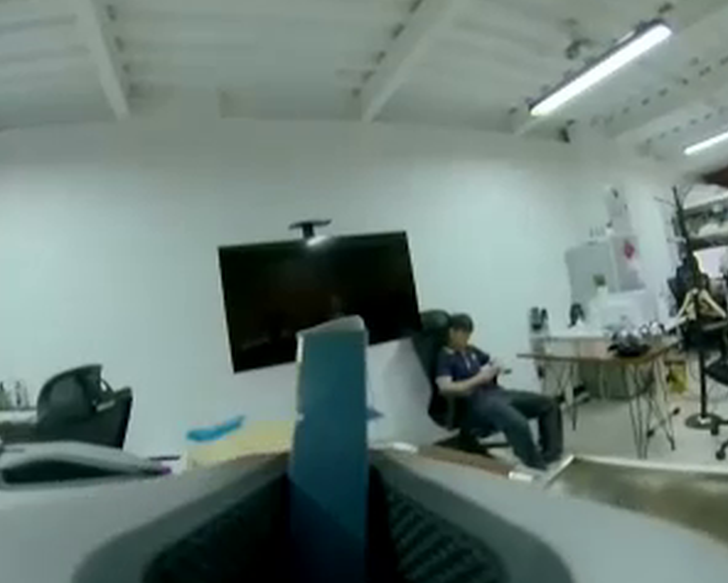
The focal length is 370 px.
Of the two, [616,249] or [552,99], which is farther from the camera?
[616,249]

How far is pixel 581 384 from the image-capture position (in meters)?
3.632

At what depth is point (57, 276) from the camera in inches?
81.06

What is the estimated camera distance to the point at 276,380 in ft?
8.362

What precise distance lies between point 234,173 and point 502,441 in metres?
2.844

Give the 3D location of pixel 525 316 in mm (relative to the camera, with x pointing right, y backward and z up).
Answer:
(1501, -3369, -241)

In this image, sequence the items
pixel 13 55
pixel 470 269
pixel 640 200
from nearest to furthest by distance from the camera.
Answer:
pixel 13 55
pixel 470 269
pixel 640 200

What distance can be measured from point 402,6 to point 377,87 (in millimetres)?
699

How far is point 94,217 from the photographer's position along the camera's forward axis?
7.103 feet

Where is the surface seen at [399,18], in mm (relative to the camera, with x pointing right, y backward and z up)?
(256, -2011, 1721)

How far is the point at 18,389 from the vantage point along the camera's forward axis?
1915 mm

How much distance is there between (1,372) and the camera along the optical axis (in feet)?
6.152

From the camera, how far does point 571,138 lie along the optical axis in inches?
152.68

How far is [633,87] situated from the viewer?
3.053 meters

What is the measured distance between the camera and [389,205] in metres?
2.940

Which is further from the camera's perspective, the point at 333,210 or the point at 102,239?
the point at 333,210

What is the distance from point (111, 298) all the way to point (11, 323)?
0.778 m

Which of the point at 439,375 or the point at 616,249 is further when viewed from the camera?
the point at 616,249

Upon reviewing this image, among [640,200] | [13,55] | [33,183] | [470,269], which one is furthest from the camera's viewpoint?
[640,200]

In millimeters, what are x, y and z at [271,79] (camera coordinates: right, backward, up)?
(-675, -2467, 1581)

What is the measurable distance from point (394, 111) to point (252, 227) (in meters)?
1.625

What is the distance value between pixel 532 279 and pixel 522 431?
5.513 ft

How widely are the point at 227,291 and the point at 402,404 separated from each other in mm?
1581
